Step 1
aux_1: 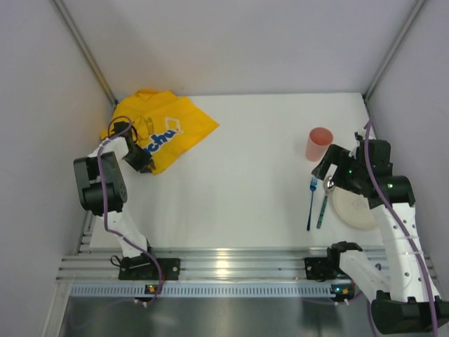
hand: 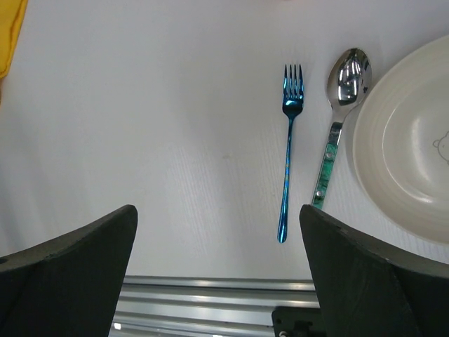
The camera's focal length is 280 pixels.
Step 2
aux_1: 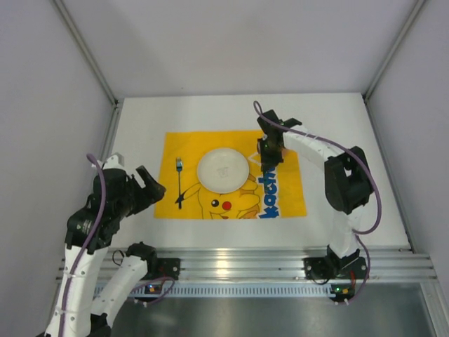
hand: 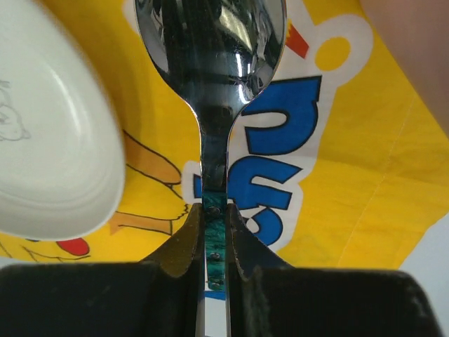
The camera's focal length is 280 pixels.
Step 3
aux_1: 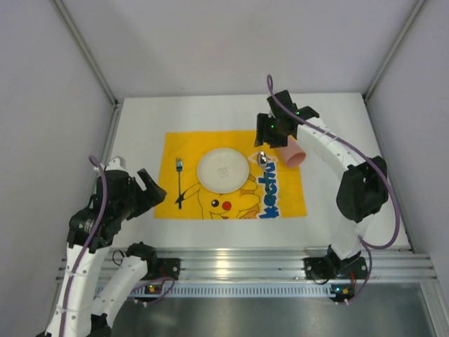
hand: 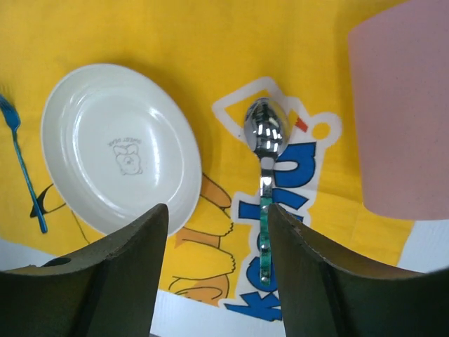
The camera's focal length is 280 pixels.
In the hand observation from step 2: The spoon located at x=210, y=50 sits 4 inches from the camera.
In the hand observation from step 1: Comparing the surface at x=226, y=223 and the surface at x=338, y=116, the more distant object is the surface at x=226, y=223.
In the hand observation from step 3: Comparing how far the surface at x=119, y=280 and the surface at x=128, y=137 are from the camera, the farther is the surface at x=128, y=137.
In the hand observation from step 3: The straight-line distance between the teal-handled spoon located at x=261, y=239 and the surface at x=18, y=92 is 13 inches.
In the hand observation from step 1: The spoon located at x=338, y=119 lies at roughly 12 inches from the camera.
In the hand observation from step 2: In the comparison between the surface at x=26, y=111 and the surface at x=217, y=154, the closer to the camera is the surface at x=217, y=154.
